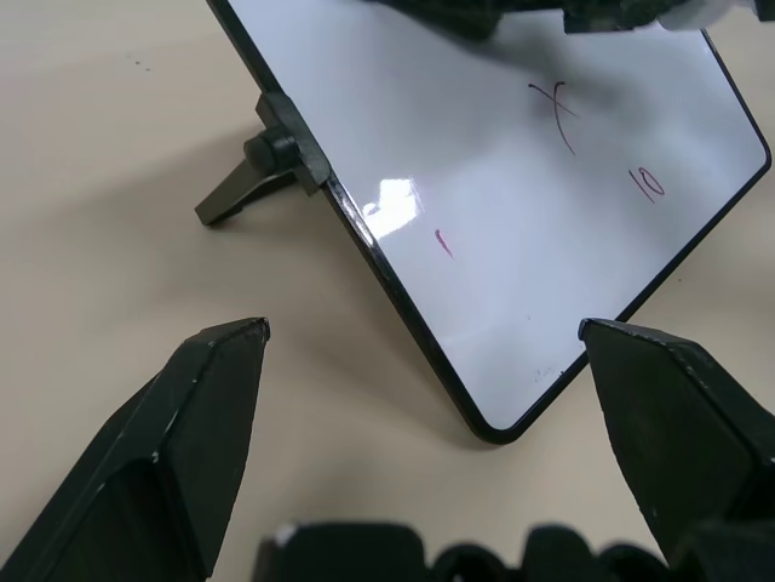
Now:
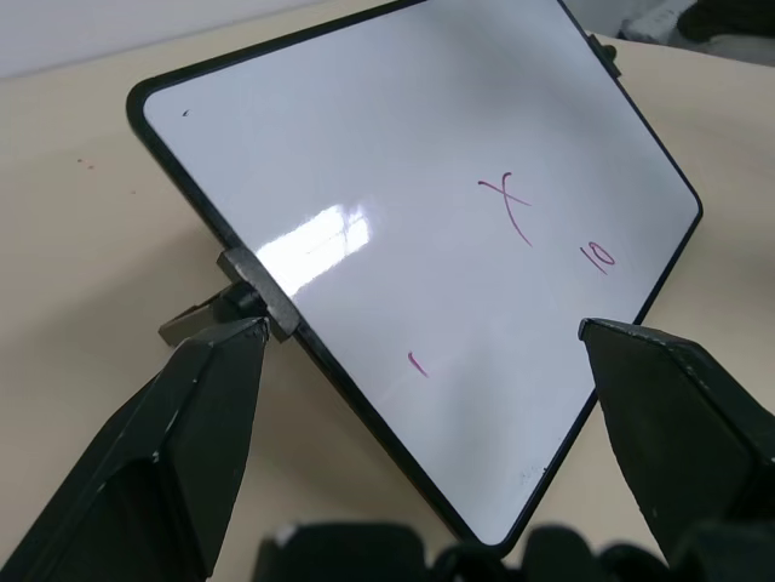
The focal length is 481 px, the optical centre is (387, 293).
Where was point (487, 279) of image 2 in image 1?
[526, 179]
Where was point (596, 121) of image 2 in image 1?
[664, 50]
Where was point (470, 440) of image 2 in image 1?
[489, 327]
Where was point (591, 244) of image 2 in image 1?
[641, 169]
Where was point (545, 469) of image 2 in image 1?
[562, 373]
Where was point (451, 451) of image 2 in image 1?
[468, 333]
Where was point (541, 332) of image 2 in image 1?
[576, 242]
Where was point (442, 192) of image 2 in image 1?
[490, 86]
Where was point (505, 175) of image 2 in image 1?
[558, 84]
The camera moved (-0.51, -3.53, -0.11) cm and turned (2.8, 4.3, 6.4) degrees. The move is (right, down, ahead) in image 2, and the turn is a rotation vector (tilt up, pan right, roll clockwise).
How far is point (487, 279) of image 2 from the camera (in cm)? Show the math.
Match in image 1: (526, 179)
Lens distortion: small
Corrected for the turn = (526, 179) rotated by (-2.8, -4.3, -6.4) degrees = (475, 193)
Disparity in y = 193 - 279 = -86 px
Pixels from centre = 193 - 293 = -100 px
Depth = (focal length × move down - pixels from centre × move ahead) / disparity = (481 × (-3.53) - (-100) × (-0.11)) / (-86) = (-1697.93 - 11) / (-86) = -1708.93 / (-86) = 19.9 cm
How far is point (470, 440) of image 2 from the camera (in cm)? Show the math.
Match in image 1: (489, 327)
Lens distortion: small
Corrected for the turn = (489, 327) rotated by (-2.8, -4.3, -6.4) degrees = (457, 341)
Disparity in y = 341 - 440 = -99 px
Pixels from centre = 341 - 293 = 48 px
Depth = (focal length × move down - pixels from centre × move ahead) / disparity = (481 × (-3.53) - 48 × (-0.11)) / (-99) = (-1697.93 - (-5.28)) / (-99) = -1692.65 / (-99) = 17.1 cm
